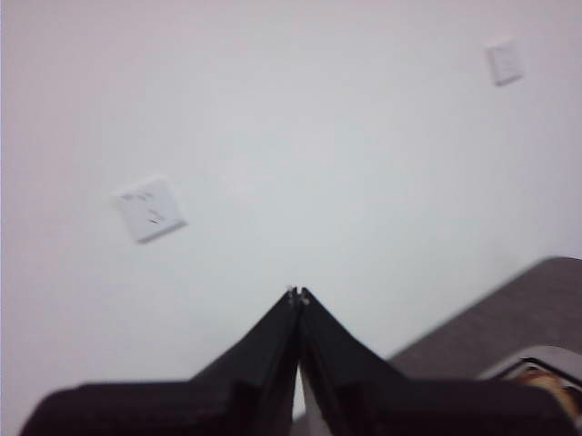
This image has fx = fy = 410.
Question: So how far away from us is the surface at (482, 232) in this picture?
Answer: 979 mm

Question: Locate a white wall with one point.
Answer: (319, 136)

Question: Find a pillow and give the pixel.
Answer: Not in frame

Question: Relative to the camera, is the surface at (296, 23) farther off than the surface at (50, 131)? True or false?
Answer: True

